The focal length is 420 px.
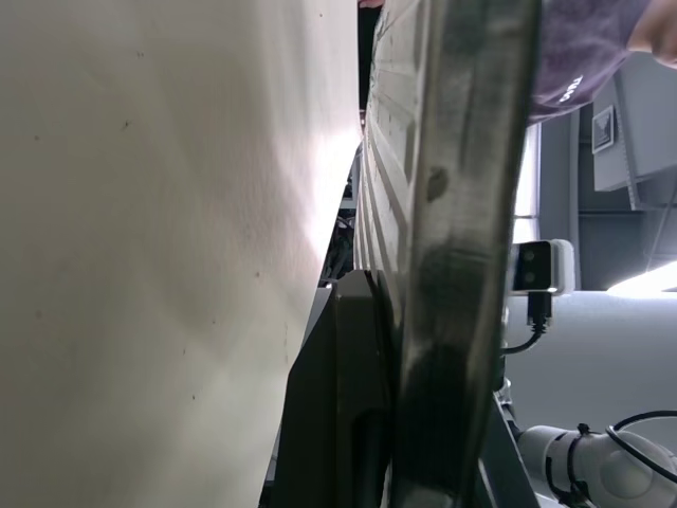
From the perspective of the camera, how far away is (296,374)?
0.066 metres

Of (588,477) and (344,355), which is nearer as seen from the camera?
(344,355)

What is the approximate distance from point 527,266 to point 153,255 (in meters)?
0.320

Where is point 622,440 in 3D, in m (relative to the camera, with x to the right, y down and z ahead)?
(0.236, 0.155, 0.342)

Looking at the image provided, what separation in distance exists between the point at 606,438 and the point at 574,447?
0.087 feet

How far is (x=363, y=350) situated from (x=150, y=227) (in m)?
0.057

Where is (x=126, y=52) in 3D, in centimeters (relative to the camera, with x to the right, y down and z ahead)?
(-4.1, -3.9, 8.0)

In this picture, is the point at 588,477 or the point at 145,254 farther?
the point at 588,477

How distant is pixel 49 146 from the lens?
0.065 metres

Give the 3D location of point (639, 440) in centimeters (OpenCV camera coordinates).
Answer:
(24.8, 15.3, 33.9)

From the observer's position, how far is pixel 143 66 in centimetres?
8.5

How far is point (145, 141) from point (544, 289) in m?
0.324

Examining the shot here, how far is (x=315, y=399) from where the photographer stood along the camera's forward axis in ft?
0.206

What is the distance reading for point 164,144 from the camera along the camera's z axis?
0.311 feet

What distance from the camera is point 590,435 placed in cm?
36.6

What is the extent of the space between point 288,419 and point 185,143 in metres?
0.073

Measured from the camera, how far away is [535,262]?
1.124ft

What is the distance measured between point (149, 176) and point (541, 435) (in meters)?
0.430

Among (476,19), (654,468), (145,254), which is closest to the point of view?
(476,19)

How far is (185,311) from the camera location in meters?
0.108

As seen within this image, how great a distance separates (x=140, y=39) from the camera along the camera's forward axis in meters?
0.083

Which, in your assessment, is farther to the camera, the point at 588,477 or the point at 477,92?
the point at 588,477

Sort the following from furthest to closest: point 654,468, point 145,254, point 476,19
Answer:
point 654,468, point 145,254, point 476,19
